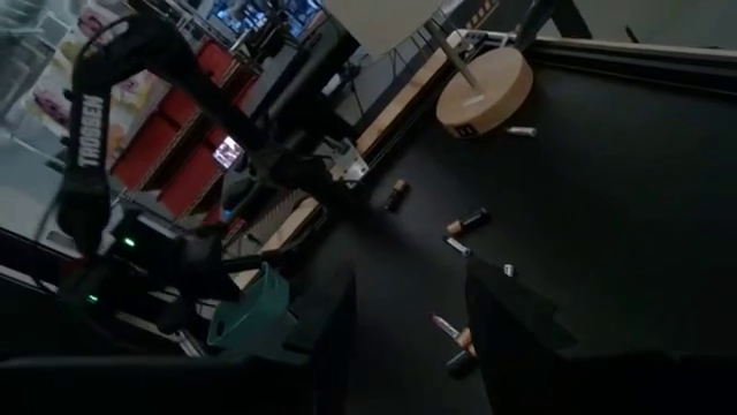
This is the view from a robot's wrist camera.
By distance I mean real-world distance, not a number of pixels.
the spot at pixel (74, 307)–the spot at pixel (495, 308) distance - 57.9cm.
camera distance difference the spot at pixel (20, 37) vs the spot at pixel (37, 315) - 147.3cm.
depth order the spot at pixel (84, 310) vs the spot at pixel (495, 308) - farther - The spot at pixel (84, 310).
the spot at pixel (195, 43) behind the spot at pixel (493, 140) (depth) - 171.5cm.
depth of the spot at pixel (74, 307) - 47.6cm.
